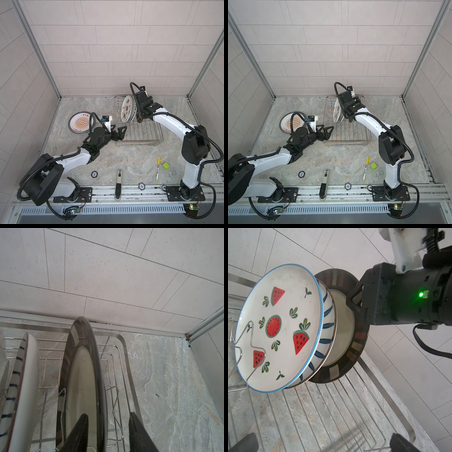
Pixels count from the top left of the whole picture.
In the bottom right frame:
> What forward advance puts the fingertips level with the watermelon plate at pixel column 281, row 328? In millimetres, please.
roughly 181 mm
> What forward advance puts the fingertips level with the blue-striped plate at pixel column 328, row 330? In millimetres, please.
roughly 153 mm
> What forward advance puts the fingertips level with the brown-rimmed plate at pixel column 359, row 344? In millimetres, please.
roughly 175 mm
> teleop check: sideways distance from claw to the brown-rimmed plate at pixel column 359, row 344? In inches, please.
right 2.7 in
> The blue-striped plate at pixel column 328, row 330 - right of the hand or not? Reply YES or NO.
YES
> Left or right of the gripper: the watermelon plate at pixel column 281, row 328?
left
